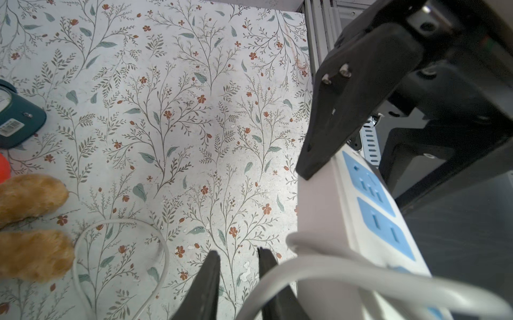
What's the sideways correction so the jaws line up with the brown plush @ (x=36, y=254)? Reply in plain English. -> The horizontal offset in the image from the tool tip to the brown plush @ (x=36, y=254) is 28.1 centimetres left.
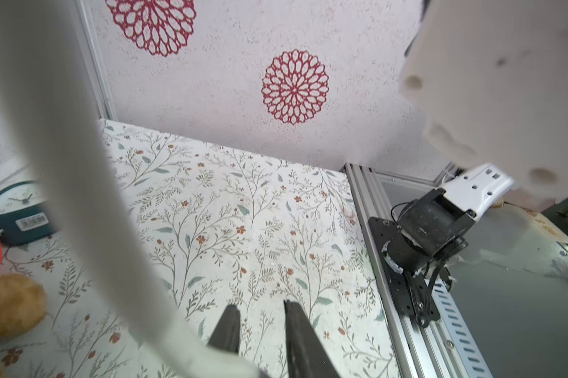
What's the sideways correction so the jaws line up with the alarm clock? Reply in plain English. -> The horizontal offset in the image from the tool tip to the alarm clock is 34.7 centimetres left.
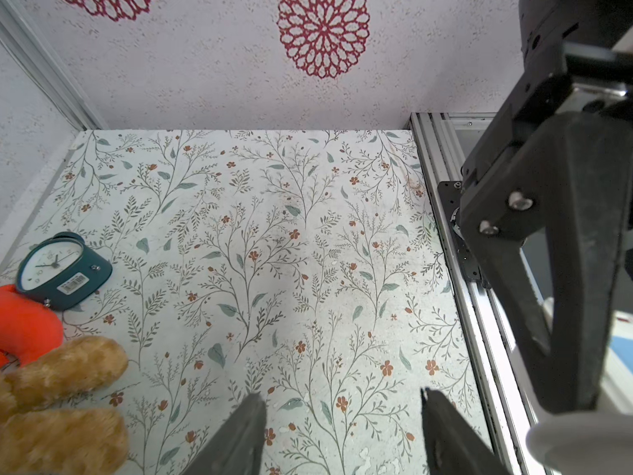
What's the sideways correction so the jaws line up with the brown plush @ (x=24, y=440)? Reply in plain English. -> The horizontal offset in the image from the tool tip to the brown plush is 31.3 centimetres left.
